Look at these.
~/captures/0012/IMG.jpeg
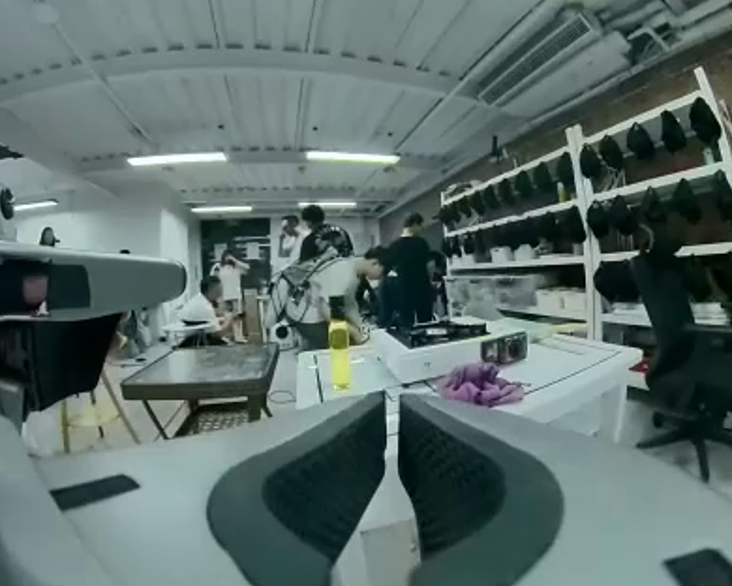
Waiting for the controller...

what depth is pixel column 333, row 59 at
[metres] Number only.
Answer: 2.00
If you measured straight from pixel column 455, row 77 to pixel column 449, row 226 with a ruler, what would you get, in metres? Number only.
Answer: 1.86
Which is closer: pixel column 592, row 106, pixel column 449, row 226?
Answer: pixel column 592, row 106
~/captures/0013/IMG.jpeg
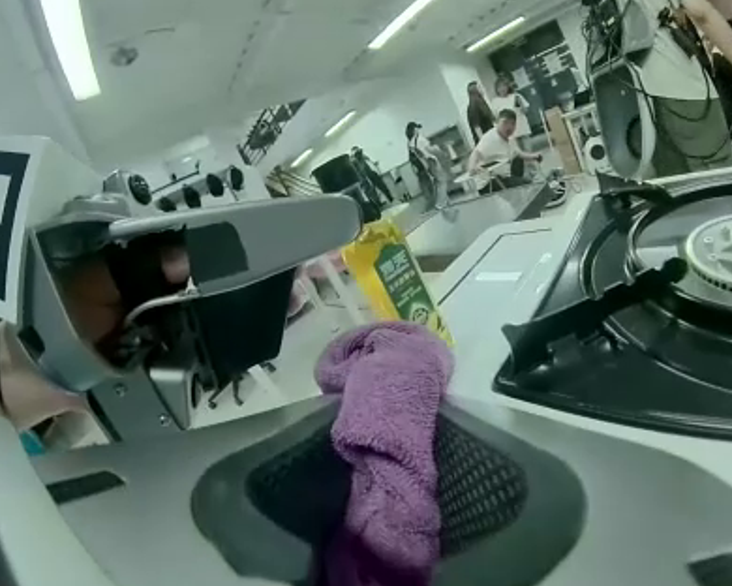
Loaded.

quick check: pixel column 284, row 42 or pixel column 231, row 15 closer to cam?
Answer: pixel column 231, row 15
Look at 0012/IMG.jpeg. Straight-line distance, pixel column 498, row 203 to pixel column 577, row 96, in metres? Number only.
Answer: 1.38
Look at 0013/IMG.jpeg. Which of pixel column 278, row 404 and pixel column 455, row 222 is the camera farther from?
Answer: pixel column 278, row 404
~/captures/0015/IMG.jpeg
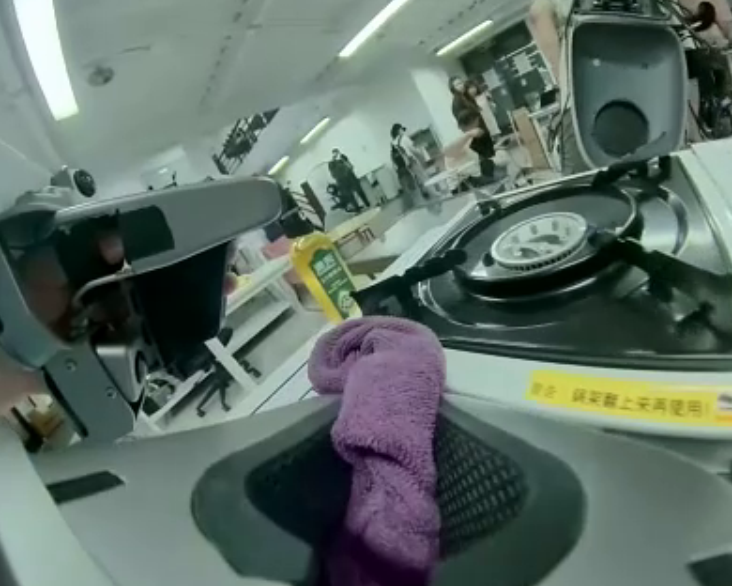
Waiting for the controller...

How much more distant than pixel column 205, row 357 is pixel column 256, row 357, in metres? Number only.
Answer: 0.79
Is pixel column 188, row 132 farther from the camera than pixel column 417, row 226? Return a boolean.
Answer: True
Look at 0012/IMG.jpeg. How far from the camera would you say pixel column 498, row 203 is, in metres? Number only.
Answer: 2.62
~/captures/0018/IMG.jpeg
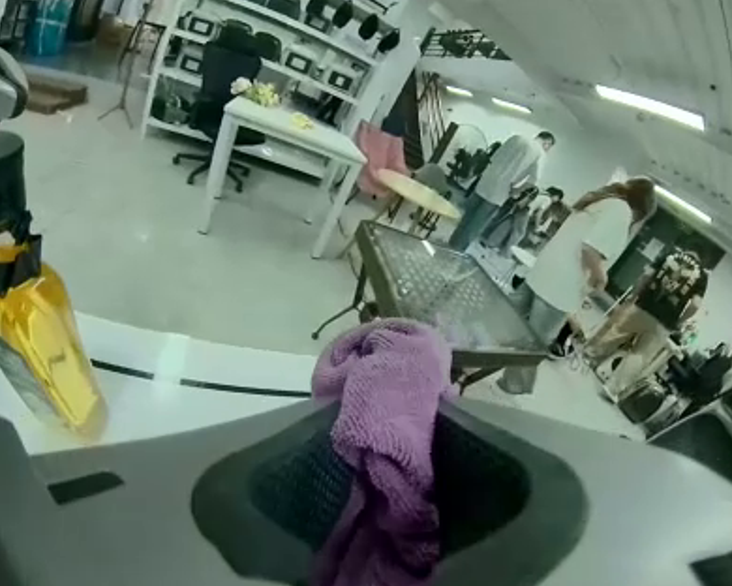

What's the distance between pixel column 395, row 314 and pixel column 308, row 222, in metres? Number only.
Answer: 1.85
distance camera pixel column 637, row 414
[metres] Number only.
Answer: 1.99
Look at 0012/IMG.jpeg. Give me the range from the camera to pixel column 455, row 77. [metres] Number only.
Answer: 2.32
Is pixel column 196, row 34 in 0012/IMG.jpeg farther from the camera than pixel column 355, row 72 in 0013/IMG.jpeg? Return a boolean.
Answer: False
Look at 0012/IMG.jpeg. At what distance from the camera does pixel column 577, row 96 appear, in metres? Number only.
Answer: 1.90
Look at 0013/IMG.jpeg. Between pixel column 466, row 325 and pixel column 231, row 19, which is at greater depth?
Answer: pixel column 231, row 19
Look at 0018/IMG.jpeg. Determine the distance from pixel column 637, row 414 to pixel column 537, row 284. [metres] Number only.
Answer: 2.23
